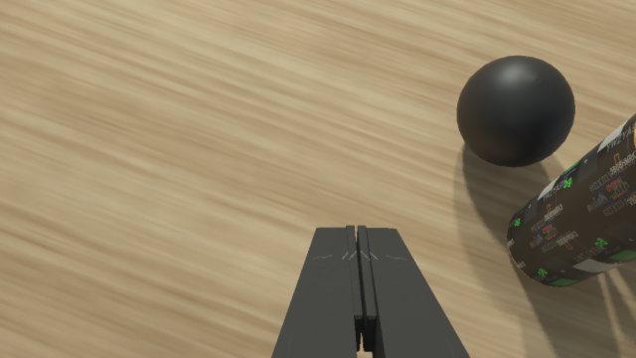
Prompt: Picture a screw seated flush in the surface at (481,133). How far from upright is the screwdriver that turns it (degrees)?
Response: roughly 76 degrees

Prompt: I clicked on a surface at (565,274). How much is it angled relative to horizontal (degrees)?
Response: roughly 90 degrees

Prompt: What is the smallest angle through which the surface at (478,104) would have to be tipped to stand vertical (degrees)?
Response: roughly 29 degrees

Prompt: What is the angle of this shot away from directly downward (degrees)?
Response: roughly 23 degrees

